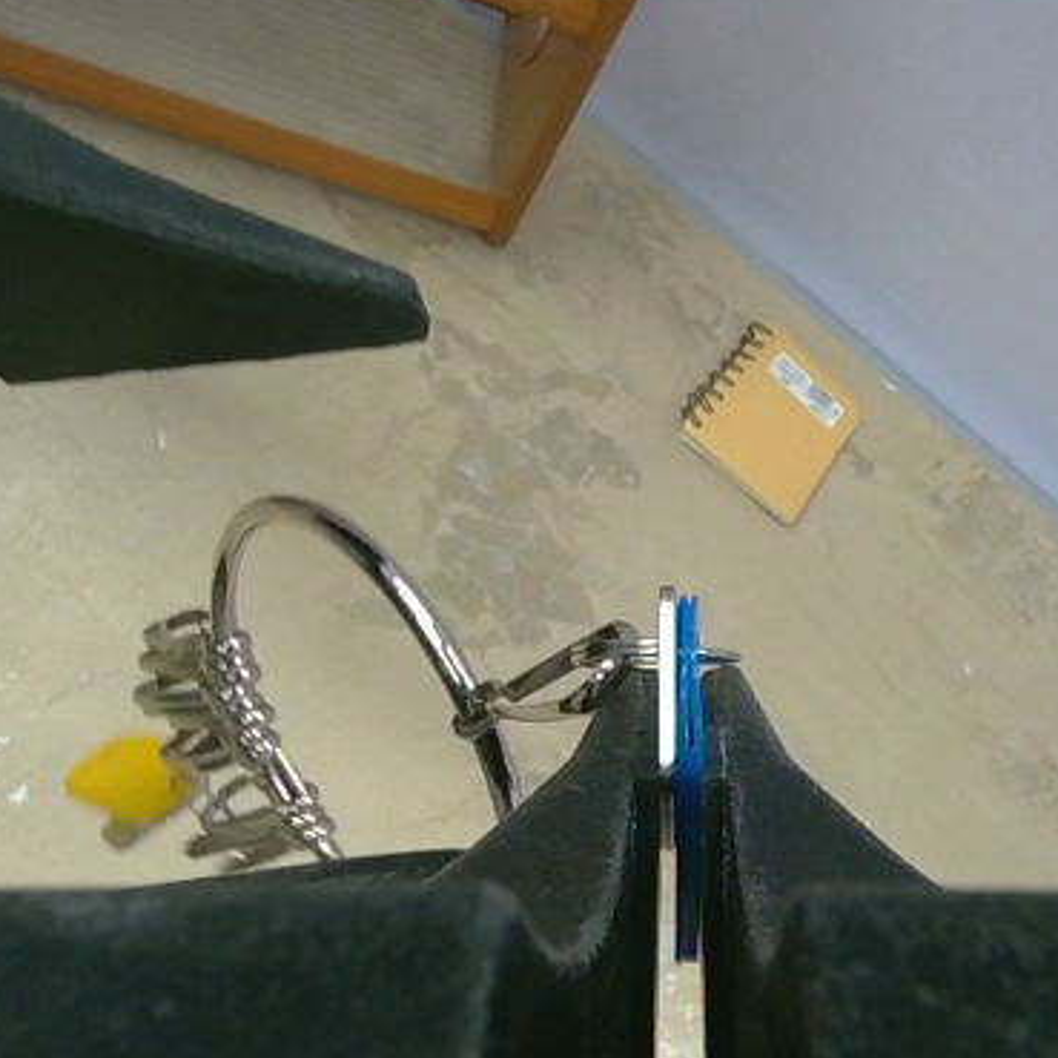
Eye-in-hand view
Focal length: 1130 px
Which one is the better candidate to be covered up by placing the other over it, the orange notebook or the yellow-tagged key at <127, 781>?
the yellow-tagged key

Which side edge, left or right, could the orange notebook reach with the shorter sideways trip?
right

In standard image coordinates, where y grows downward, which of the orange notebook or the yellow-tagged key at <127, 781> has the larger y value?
the yellow-tagged key

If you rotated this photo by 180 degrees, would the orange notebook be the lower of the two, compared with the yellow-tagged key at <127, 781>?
yes

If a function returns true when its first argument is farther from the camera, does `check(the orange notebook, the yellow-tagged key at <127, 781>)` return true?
yes

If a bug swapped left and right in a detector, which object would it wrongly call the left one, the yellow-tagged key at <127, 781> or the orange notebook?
the orange notebook

